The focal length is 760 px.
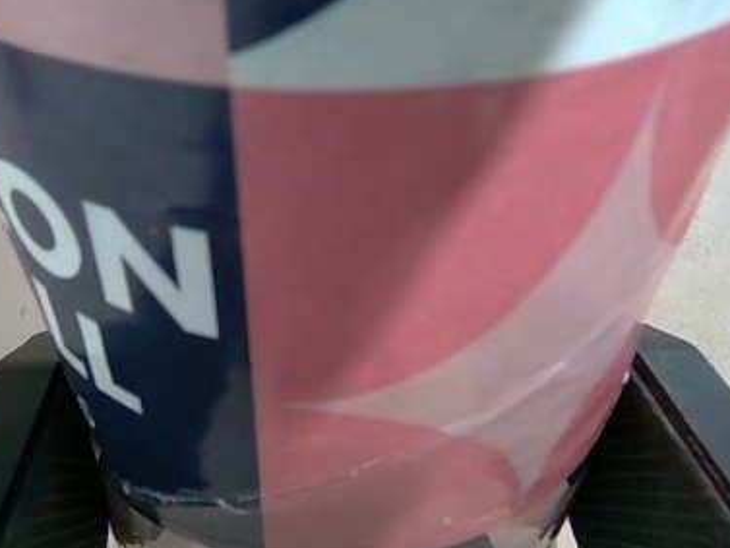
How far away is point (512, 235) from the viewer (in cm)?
5.4

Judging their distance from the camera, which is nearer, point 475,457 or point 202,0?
point 202,0

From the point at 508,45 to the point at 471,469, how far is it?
3.3 centimetres

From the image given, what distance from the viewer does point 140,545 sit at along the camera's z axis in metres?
0.07

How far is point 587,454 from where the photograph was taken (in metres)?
0.07

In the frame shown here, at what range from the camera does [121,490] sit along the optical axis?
2.61 inches

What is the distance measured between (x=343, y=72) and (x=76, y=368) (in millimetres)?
33

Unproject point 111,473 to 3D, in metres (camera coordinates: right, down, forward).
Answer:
(-0.023, 0.018, 0.067)

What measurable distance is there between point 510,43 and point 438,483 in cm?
3.3

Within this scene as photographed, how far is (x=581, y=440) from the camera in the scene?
0.07m

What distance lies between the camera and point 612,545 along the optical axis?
76mm

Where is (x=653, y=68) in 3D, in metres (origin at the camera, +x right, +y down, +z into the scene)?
(0.018, -0.013, 0.049)

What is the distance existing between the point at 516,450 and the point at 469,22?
0.04 m

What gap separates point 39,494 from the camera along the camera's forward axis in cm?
6.2

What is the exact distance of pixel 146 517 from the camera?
6.5 centimetres

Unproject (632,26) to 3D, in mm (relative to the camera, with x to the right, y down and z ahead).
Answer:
(16, -15, 46)

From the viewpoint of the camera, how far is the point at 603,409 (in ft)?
0.23
